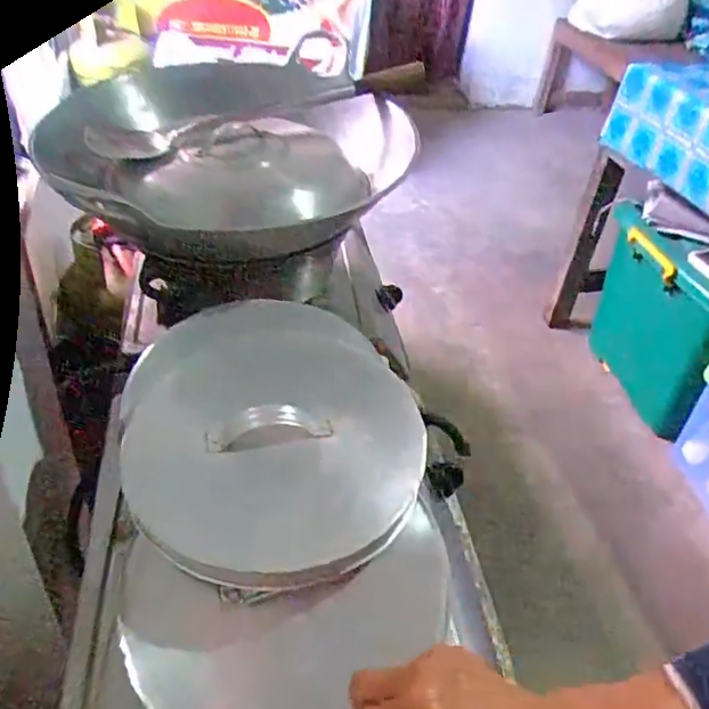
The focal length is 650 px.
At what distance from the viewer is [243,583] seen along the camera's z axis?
0.472 meters

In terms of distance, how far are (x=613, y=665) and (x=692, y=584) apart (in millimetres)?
255

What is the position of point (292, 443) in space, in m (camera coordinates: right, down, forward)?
(-0.052, 0.075, 0.542)

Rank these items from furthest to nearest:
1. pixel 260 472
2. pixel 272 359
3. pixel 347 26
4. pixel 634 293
pixel 347 26 → pixel 634 293 → pixel 272 359 → pixel 260 472

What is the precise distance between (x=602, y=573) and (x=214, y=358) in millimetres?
1034

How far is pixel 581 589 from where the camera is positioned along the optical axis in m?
1.262

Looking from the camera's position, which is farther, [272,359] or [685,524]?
[685,524]

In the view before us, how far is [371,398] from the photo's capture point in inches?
23.11

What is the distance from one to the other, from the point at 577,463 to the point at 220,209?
1030 mm

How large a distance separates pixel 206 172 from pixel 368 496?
0.430 m

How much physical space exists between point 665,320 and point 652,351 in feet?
0.270

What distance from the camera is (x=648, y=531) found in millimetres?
1352

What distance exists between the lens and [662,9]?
7.626 feet

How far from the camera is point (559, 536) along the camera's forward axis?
4.366 ft

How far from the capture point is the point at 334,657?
0.488 metres

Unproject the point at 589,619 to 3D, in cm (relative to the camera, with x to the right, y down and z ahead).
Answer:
(44.5, 50.1, 122.8)

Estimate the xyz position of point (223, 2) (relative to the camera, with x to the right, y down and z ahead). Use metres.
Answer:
(-0.440, -1.185, 2.189)

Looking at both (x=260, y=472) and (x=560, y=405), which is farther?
(x=560, y=405)

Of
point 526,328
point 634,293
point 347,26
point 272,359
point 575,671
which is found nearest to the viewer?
point 272,359

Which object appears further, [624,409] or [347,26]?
[347,26]

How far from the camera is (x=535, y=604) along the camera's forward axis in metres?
1.233

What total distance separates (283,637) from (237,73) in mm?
712

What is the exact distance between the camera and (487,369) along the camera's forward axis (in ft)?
5.269
